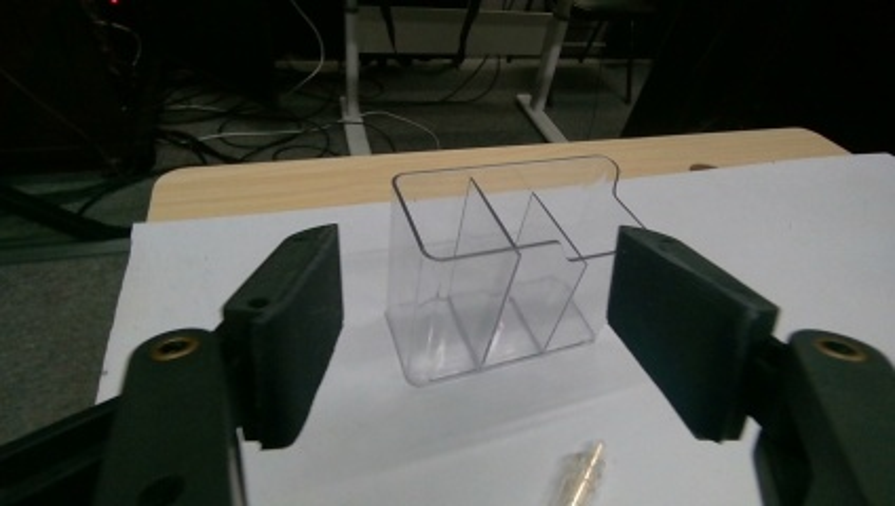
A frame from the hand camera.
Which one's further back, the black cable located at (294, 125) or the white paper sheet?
The black cable.
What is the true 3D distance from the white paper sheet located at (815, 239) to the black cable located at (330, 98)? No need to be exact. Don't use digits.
One thousand six hundred twenty-eight millimetres.
